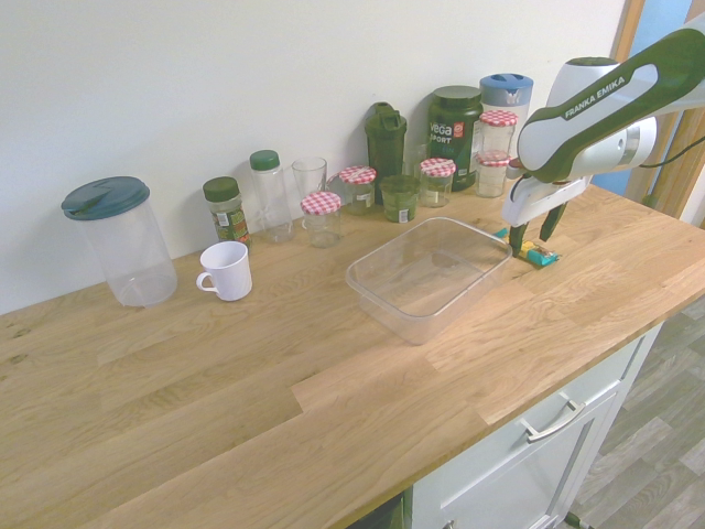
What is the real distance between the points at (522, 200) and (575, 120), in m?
0.20
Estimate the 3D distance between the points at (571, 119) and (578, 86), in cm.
13.3
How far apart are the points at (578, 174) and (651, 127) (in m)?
0.10
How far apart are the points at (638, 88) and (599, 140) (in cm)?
7.6
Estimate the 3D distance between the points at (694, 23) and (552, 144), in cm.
17.6
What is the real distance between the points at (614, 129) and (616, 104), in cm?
2.8
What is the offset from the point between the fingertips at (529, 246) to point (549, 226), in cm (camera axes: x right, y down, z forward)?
3.5, -3.8, -0.8
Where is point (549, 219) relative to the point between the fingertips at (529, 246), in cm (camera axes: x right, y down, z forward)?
3.3, -5.0, -1.4
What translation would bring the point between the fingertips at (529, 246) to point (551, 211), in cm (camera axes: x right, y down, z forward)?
3.1, -6.6, -2.6
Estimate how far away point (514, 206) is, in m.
0.71
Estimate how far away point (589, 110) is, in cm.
49.1
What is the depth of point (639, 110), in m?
0.44
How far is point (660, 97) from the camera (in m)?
0.42
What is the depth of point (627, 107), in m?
0.45
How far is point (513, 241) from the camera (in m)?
0.81
